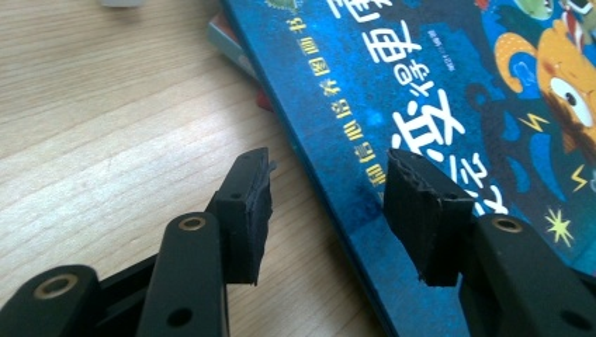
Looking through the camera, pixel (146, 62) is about 12.4 cm away.
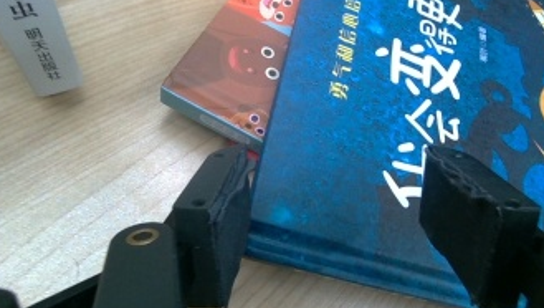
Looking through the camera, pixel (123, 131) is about 14.1 cm away.
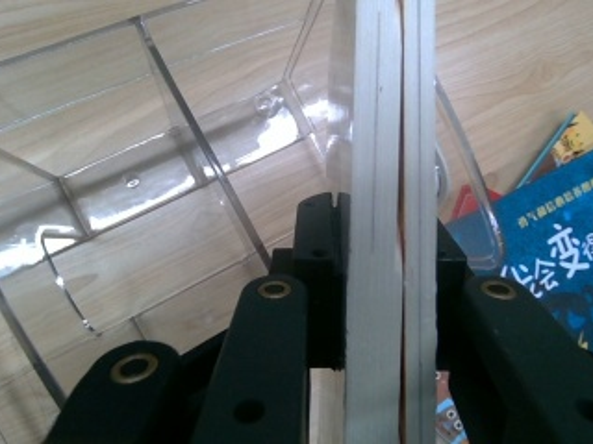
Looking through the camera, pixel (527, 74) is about 32.6 cm away.
